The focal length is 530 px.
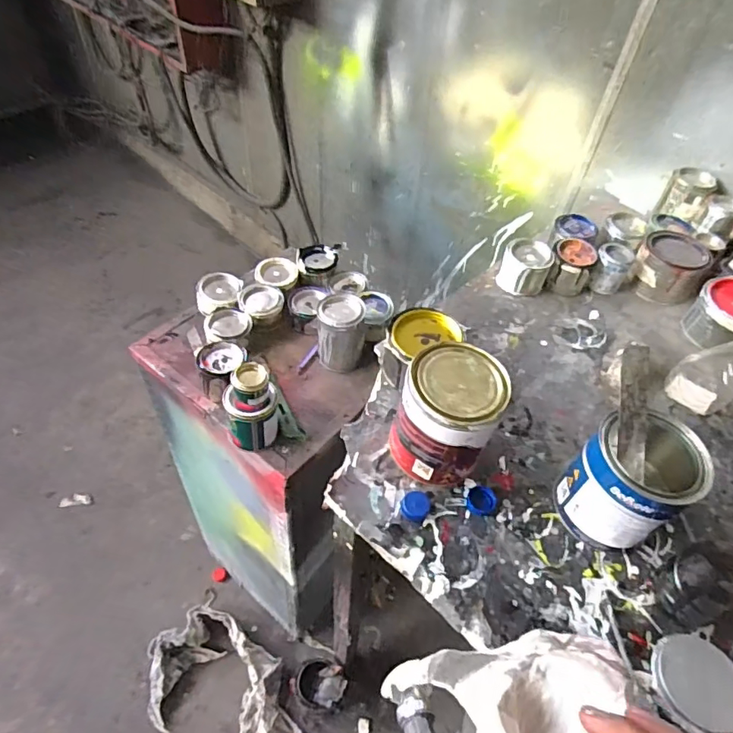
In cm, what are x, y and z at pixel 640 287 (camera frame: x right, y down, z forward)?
(44.3, -12.7, 85.3)

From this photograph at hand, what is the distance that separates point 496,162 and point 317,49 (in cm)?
60.3

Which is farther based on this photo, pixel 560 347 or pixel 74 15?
pixel 74 15

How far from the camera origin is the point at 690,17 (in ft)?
2.731

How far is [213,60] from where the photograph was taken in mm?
1641

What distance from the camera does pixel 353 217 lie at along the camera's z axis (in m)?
1.709

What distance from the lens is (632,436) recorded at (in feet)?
1.805

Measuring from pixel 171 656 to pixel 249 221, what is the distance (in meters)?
1.626

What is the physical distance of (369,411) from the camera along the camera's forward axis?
66.8 cm

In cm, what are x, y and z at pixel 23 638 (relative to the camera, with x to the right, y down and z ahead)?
(-90.7, 71.9, 139.2)

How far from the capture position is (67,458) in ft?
5.462

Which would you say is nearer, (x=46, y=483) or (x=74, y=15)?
(x=46, y=483)

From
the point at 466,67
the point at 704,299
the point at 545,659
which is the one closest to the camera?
the point at 545,659

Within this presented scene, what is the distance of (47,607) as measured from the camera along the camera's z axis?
4.726 feet

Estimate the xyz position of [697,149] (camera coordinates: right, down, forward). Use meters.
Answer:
(0.580, -0.381, 0.923)

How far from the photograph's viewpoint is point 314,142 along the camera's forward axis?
1.609 m

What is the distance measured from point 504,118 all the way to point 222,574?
134.8 centimetres

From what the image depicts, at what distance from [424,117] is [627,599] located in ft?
3.675

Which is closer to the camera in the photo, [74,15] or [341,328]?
[341,328]

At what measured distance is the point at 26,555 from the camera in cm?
148.5

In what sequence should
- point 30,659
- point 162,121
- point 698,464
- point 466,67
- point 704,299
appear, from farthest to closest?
point 162,121
point 30,659
point 466,67
point 704,299
point 698,464

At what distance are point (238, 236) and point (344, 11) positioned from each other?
127.1 cm

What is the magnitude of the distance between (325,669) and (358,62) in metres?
1.467
